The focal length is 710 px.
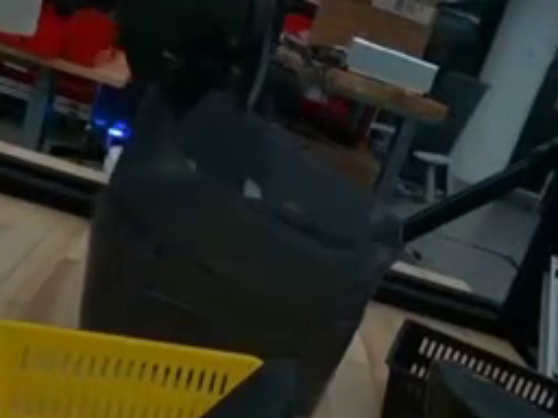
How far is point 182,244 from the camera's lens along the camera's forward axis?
1.371 feet

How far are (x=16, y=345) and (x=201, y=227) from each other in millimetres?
119

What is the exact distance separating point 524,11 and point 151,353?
443.5cm

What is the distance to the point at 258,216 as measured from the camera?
0.409 meters

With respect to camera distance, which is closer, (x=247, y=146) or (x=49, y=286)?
(x=247, y=146)

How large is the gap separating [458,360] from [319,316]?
0.618ft

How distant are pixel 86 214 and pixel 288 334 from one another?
41.3 cm

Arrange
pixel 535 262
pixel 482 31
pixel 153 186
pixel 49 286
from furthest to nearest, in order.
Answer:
pixel 482 31, pixel 535 262, pixel 49 286, pixel 153 186

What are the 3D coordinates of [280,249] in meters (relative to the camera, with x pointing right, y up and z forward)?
(0.001, -0.024, 0.414)

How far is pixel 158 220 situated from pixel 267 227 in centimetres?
6.4

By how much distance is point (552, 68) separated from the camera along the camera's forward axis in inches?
170.26

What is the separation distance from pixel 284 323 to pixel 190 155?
115mm

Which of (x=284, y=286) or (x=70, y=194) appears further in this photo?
(x=70, y=194)

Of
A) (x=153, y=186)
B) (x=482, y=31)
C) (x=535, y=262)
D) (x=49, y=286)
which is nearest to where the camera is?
(x=153, y=186)

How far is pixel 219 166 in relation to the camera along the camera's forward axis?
413 mm

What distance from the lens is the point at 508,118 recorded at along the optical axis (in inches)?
172.64

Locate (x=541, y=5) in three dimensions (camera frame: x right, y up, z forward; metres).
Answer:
(1.591, 1.225, 4.319)

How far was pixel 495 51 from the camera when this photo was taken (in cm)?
440.8

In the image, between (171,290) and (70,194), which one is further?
(70,194)

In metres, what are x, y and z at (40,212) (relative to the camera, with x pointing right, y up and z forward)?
(-0.238, -0.005, 0.717)

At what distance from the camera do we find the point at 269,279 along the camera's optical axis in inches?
16.50

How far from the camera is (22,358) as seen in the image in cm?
37.7

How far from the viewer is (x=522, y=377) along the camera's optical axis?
1.822 ft
